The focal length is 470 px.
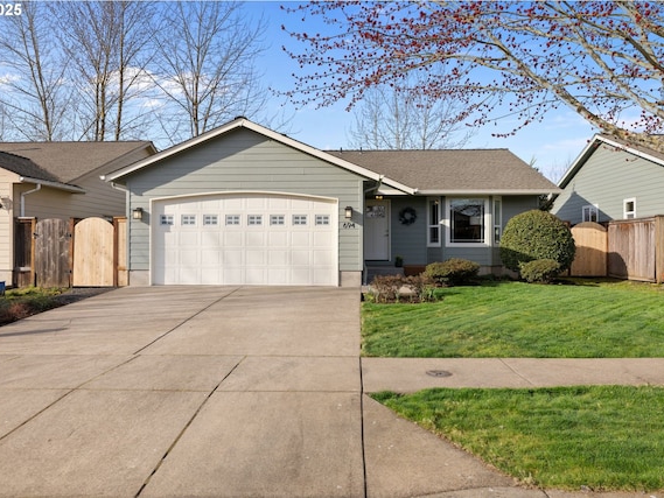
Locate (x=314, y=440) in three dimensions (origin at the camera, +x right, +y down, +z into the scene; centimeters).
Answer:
(-14, 155, 384)

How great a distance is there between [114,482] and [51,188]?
573 inches

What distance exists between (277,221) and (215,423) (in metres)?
8.75

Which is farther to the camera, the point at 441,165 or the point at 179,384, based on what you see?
the point at 441,165

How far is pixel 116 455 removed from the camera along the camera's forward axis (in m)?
3.63

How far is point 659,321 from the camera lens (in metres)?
7.95

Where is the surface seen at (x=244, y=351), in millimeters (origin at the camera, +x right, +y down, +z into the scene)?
(-1224, 1439, 6664)

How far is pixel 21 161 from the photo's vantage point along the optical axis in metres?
15.5

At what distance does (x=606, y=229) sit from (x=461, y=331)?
1141 centimetres

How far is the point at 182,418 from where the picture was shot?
4.32 m

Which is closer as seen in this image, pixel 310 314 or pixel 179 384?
pixel 179 384

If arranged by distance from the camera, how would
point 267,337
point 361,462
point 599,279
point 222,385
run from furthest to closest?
point 599,279
point 267,337
point 222,385
point 361,462

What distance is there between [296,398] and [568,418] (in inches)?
99.4

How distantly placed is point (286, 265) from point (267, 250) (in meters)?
0.64

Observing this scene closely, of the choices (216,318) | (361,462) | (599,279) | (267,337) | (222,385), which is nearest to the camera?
(361,462)

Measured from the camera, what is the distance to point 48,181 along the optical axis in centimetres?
1466

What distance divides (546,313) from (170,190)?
31.5 feet

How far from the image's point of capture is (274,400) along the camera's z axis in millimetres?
4736

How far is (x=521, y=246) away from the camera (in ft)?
45.0

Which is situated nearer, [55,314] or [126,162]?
[55,314]

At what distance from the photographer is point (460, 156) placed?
59.7 feet

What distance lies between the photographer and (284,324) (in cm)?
832

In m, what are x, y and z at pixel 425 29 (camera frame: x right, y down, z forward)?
(1.01, -2.37, 5.09)
